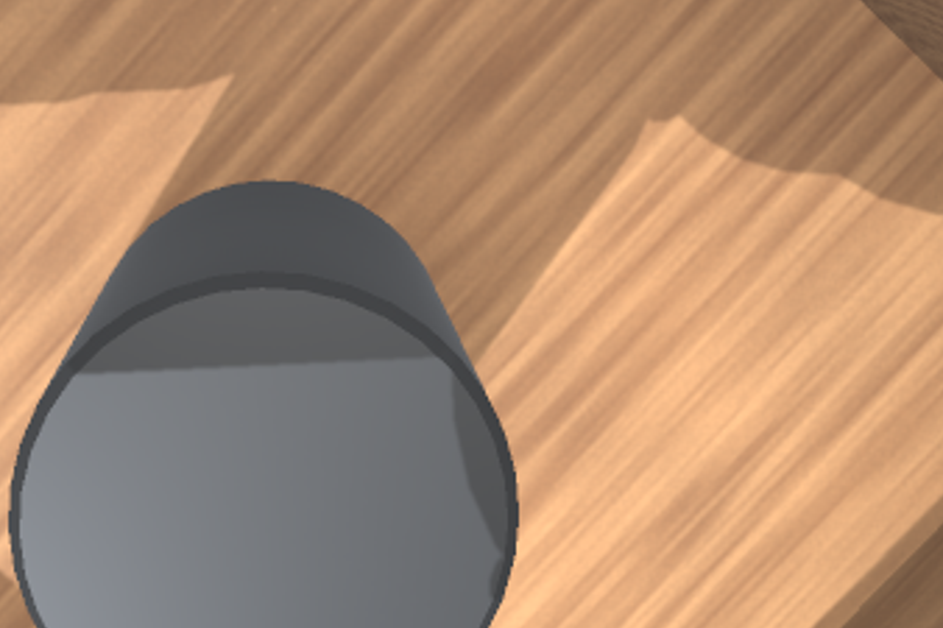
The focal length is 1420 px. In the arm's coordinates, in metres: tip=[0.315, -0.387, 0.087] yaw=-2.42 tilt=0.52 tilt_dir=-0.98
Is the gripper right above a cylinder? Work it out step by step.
Cylinder: at (263, 481)
Where the gripper would land: (371, 470)
Error right in the picture ≈ -0.009 m
Error up in the picture ≈ -0.001 m
Picture right, in the arm's axes = (cos(yaw), sin(yaw)) = (cos(-2.42), sin(-2.42)) = (-0.751, -0.661)
Picture up, in the arm's axes = (-sin(yaw), cos(yaw)) = (0.661, -0.751)
Move = error right * picture right + error up * picture up = -0.009 * (-0.751, -0.661) + (-0.001) * (0.661, -0.751) = (0.006, 0.007) m
Target = tip + move = (0.315, -0.387) + (0.006, 0.007) = (0.321, -0.380) m
Distance to move = sqrt(0.006^2 + 0.007^2) = 0.009 m
Lined up (within 0.02 m)? 0.009 < 0.02, so yes
